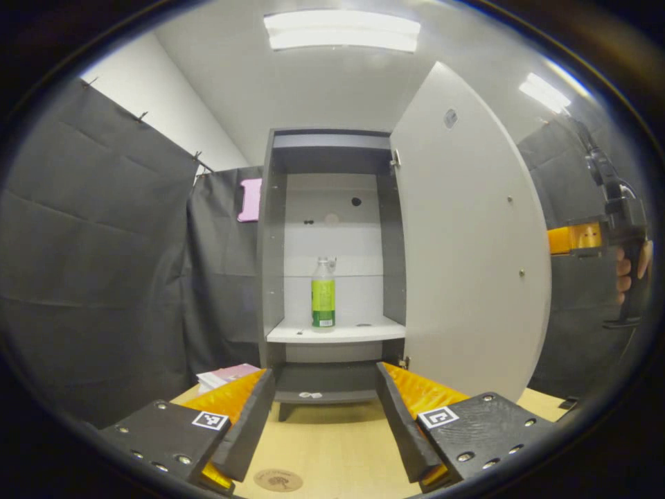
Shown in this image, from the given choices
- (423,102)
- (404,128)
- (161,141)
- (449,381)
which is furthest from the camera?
(161,141)

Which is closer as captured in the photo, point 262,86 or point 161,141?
point 161,141

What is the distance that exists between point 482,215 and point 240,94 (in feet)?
8.65

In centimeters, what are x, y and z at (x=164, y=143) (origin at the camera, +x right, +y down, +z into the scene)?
(-105.8, -78.5, 94.9)

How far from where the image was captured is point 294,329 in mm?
598

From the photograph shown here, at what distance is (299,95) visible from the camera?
185.1 centimetres

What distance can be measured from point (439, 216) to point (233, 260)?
1.10 m

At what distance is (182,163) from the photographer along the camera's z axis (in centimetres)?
117.6

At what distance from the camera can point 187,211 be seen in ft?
4.05

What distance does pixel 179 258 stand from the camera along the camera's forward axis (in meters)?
1.09

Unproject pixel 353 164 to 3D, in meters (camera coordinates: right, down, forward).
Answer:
(0.083, -0.363, 0.778)

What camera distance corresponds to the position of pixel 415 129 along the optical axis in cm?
45.4

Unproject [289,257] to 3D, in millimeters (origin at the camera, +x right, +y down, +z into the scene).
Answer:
(-163, 34, 821)

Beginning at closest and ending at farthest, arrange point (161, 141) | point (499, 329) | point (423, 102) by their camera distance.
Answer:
point (499, 329) → point (423, 102) → point (161, 141)

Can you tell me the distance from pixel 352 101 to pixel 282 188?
205.6cm

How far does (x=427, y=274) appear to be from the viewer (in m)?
0.45

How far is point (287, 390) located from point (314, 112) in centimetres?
286.8

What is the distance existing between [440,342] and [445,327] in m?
0.04

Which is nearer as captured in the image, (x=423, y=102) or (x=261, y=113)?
(x=423, y=102)

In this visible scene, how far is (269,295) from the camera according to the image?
0.57 m

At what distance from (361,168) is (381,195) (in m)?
0.15

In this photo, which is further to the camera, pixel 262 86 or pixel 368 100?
pixel 368 100

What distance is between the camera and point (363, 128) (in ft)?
2.05
